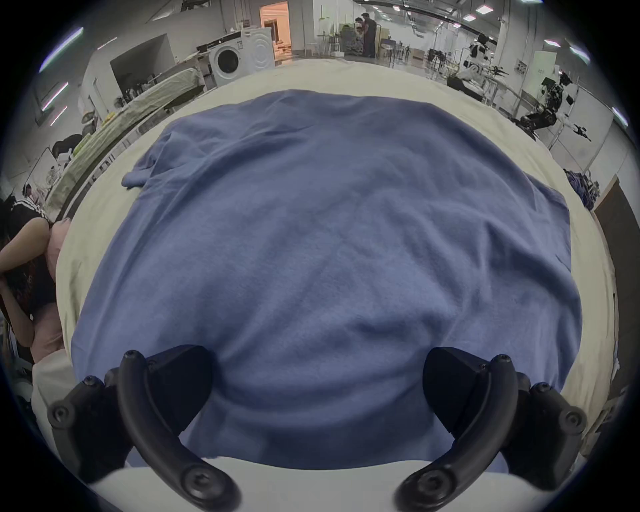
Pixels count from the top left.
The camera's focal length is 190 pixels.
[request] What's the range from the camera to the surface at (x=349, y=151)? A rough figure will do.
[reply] 13 centimetres
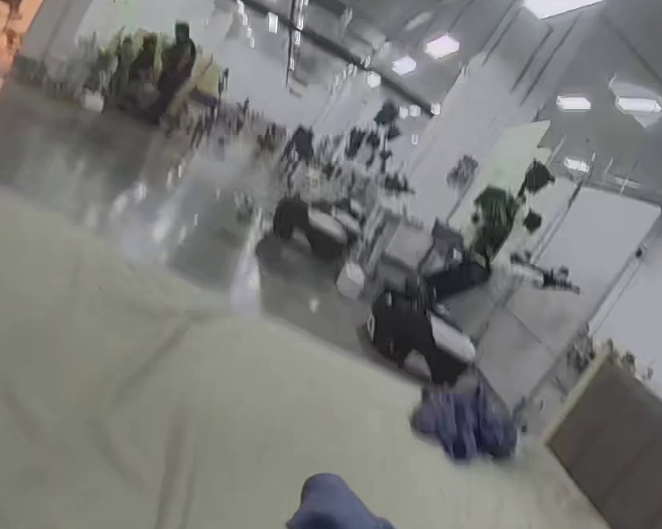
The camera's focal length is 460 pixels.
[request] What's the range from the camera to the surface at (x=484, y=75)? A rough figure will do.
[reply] 624 centimetres
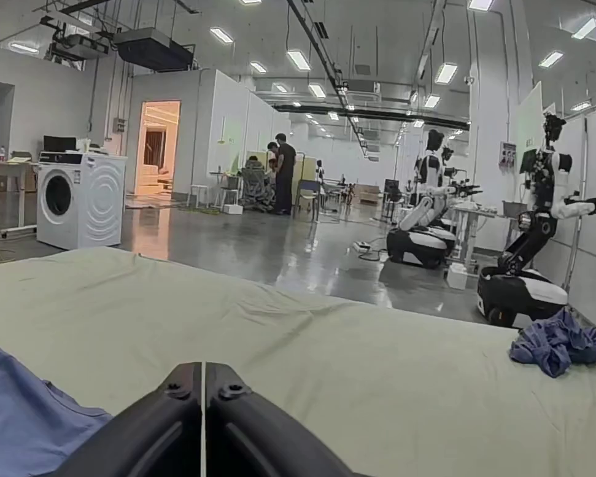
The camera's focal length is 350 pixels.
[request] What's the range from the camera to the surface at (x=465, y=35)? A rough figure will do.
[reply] 609 centimetres
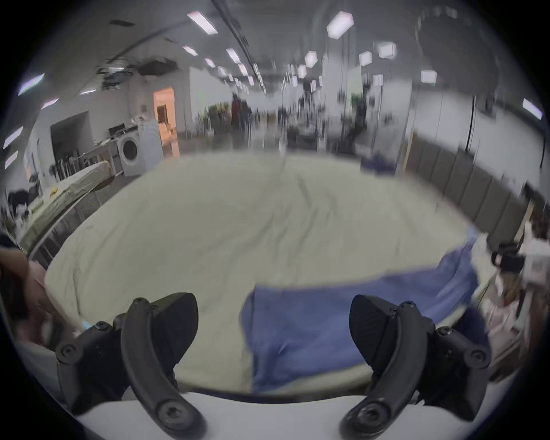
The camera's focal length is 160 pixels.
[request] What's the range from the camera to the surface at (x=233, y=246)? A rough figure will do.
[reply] 35 centimetres
